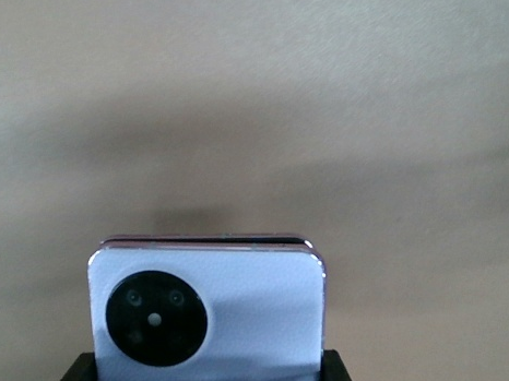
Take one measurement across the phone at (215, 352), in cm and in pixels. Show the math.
Real size ≈ 7.0 cm
Edges: (95, 352), (321, 352)
Apparent size = 321 - 95 = 226 px
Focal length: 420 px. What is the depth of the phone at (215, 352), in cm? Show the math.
Distance = focal length · real size / apparent size = 420 · 7.0 / 226 = 13.0 cm
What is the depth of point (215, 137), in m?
0.216
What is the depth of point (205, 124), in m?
0.214
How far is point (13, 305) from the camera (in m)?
0.248
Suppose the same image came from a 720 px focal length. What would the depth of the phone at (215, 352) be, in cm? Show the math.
Distance = focal length · real size / apparent size = 720 · 7.0 / 226 = 22.3 cm
